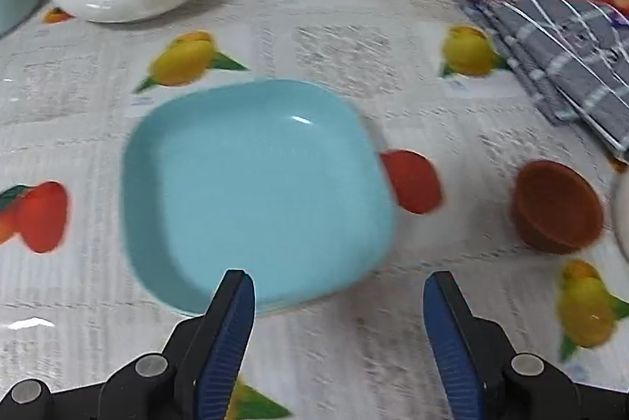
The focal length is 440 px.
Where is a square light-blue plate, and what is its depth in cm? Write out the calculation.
Position in the image: (257, 192)
Opposite edges: (122, 243), (377, 150)
Size in pixels = sqrt((377 - 122)**2 + (243 - 150)**2) = 271 px
True size ~ 14.5 cm
Depth = focal length * true size / size in pixels = 440 * 14.5 / 271 = 23.5 cm
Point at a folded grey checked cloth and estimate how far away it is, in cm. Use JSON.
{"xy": [602, 60], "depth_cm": 35.8}
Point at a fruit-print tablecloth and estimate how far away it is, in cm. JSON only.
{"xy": [11, 317], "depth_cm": 19.5}
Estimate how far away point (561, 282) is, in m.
0.254
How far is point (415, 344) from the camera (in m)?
0.223
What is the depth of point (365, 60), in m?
0.351
